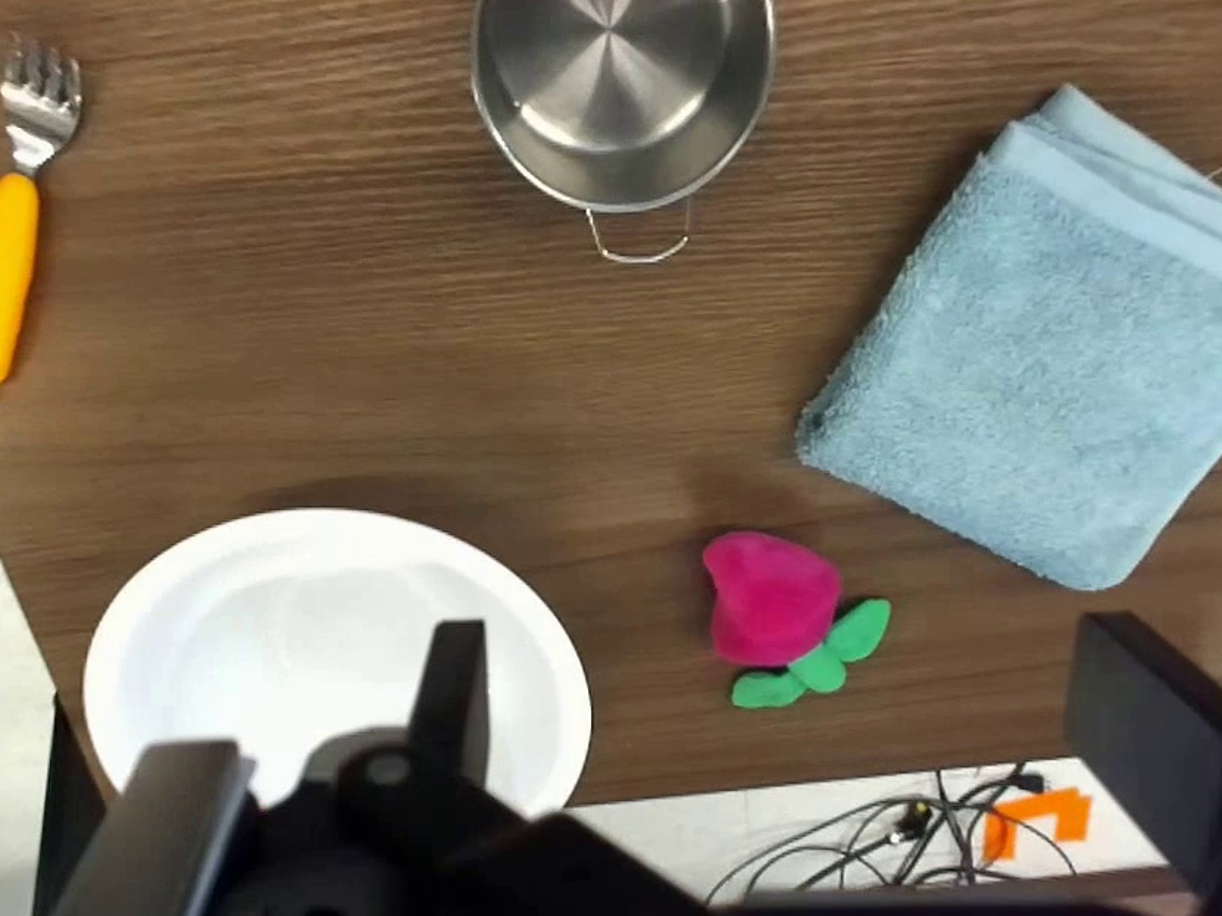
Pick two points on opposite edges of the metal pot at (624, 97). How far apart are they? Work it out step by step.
True span ≈ 9.2 cm
Opposite edges: (488, 131), (750, 131)
Apparent span = 750 - 488 = 262 px
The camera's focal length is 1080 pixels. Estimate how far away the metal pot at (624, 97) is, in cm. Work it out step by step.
Distance = focal length × true span / apparent span = 1080 × 9.2 / 262 = 37.9 cm
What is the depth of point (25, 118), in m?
0.39
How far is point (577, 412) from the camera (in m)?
0.46
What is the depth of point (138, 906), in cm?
9.2
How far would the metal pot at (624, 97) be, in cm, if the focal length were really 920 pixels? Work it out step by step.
Distance = focal length × true span / apparent span = 920 × 9.2 / 262 = 32.3 cm
